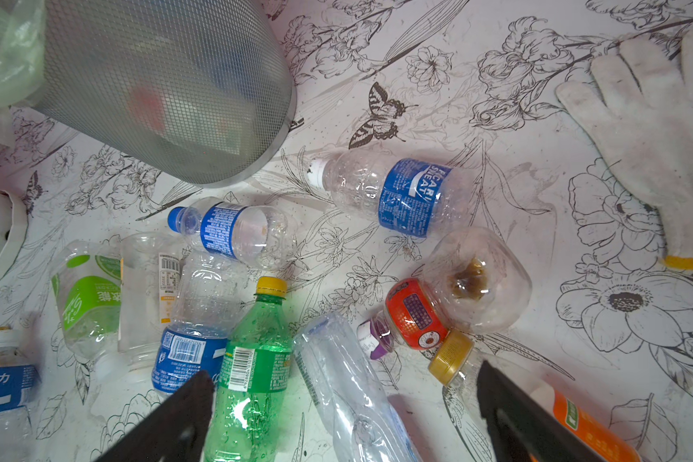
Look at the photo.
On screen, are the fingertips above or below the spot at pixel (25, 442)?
above
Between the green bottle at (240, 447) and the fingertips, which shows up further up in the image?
the fingertips
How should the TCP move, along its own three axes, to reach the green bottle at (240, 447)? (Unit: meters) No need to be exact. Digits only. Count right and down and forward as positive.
[-0.09, 0.15, 0.06]
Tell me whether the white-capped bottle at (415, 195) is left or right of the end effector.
right
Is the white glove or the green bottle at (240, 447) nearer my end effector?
green bottle
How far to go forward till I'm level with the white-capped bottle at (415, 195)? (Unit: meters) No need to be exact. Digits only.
0.16
